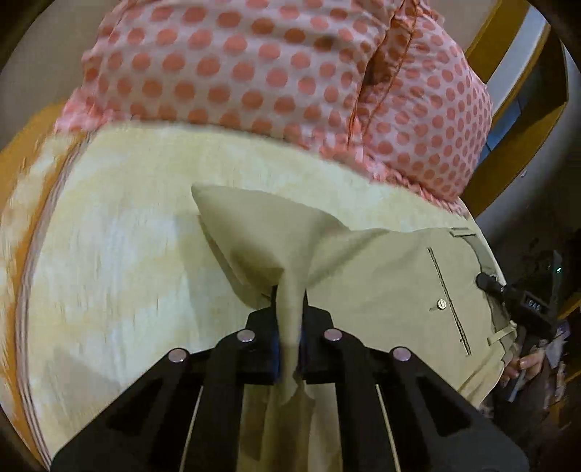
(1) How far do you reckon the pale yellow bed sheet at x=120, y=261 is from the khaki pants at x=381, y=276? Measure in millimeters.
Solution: Approx. 213 mm.
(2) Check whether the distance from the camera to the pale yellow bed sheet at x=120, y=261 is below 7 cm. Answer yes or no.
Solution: No.
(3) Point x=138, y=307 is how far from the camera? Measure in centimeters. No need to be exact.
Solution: Approx. 12 cm.
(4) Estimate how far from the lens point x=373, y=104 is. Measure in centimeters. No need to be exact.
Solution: Approx. 36 cm.
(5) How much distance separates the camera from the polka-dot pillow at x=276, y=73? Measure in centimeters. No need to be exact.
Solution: Approx. 23 cm.
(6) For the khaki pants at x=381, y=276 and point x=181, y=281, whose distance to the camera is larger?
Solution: The khaki pants at x=381, y=276.
